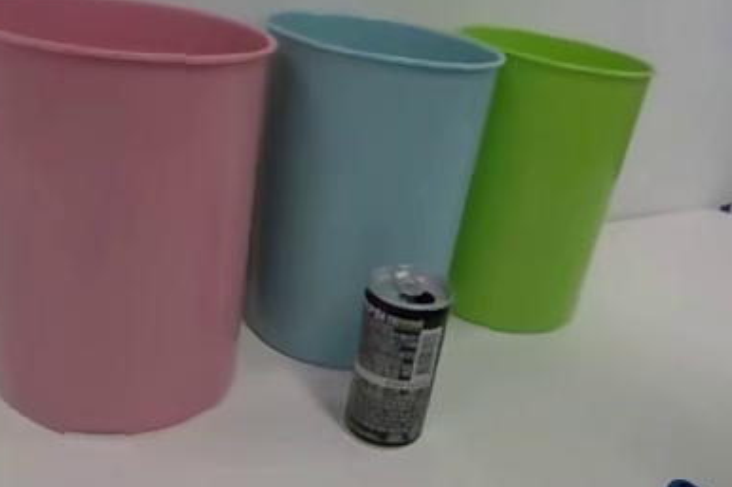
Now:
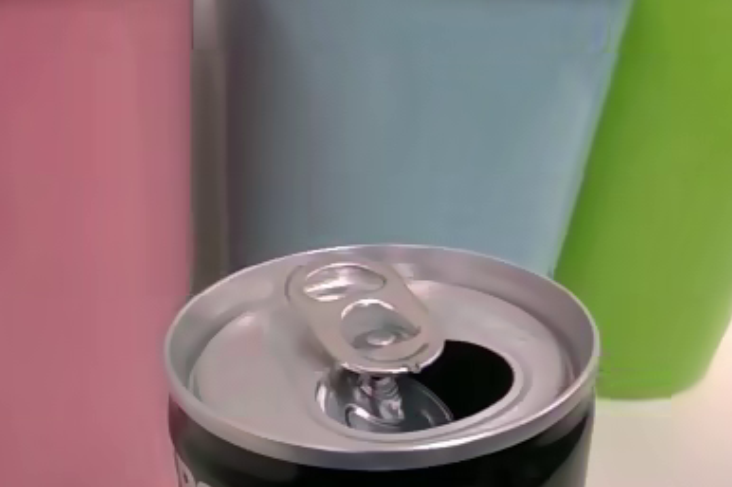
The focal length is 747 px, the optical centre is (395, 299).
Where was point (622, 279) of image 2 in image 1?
[506, 248]
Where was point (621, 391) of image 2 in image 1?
[509, 327]
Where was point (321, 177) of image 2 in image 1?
[325, 167]
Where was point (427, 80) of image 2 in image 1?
[383, 117]
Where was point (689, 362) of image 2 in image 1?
[554, 309]
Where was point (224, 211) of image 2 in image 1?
[265, 190]
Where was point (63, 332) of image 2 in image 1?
[206, 226]
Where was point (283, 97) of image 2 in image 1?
[306, 124]
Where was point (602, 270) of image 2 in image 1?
[493, 242]
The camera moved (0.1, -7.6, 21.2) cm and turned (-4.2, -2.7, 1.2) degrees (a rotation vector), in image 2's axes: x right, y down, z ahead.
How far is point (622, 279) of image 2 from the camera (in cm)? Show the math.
Match in image 1: (506, 248)
Lens distortion: small
Corrected for the turn = (506, 248) rotated by (4.2, 2.7, -1.2) degrees = (542, 189)
Parallax in y = 189 - 279 = -90 px
Pixels from centre = 189 - 299 = -110 px
Depth = (focal length * move down - pixels from centre * move ahead) / parallax = (747 * (-7.6) - (-110) * 21.2) / (-90) = (-5677.2 - (-2332)) / (-90) = -3345.2 / (-90) = 37.2 cm
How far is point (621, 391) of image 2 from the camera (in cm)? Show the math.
Match in image 1: (509, 327)
Lens distortion: small
Corrected for the turn = (509, 327) rotated by (4.2, 2.7, -1.2) degrees = (545, 269)
Parallax in y = 269 - 391 = -122 px
Pixels from centre = 269 - 299 = -30 px
Depth = (focal length * move down - pixels from centre * move ahead) / parallax = (747 * (-7.6) - (-30) * 21.2) / (-122) = (-5677.2 - (-636)) / (-122) = -5041.2 / (-122) = 41.3 cm
